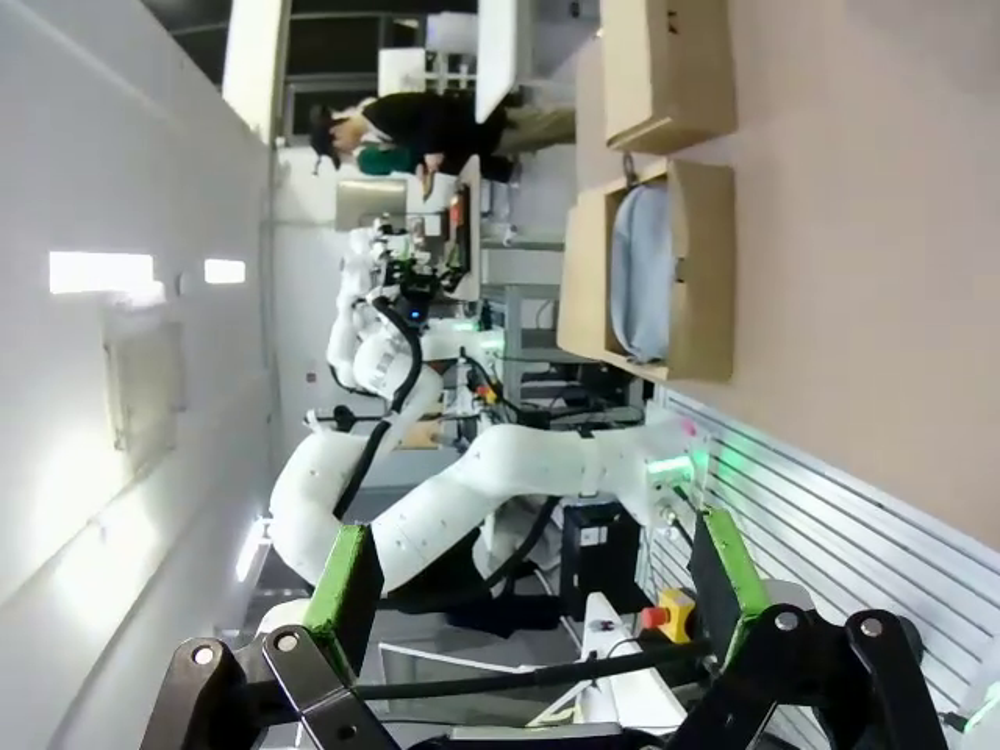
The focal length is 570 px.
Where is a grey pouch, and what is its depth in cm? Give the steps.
Location: (641, 285)
Opposite edges: (642, 185), (642, 363)
Apparent size = 363 − 185 = 178 px
Actual size ≈ 20.9 cm
Depth = focal length × actual size / apparent size = 570 × 20.9 / 178 = 66.9 cm
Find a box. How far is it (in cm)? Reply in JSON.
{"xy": [667, 50], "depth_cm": 52.7}
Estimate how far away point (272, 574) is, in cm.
422.2
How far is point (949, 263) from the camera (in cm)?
31.3
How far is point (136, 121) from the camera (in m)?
2.452
